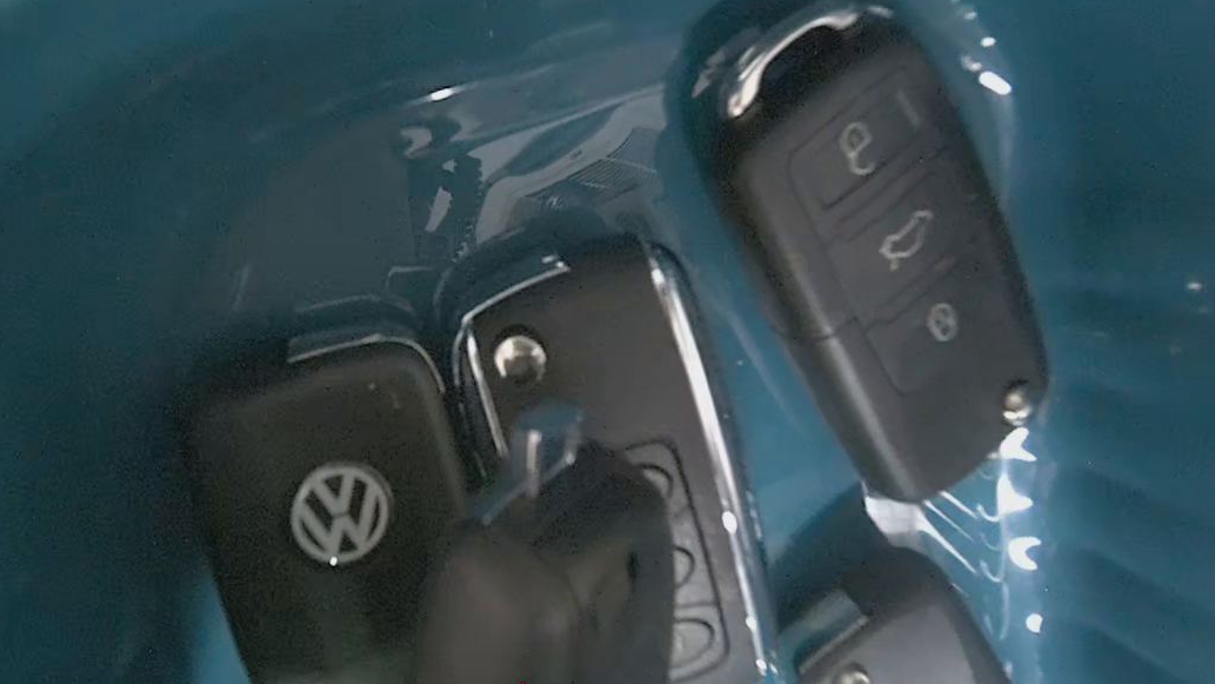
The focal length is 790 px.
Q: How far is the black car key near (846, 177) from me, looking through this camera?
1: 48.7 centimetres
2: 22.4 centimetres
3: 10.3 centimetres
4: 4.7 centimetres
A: 3
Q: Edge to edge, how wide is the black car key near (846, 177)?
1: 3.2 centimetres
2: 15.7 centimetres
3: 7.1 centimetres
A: 1
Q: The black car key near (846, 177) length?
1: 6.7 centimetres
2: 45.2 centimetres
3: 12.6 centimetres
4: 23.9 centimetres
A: 1
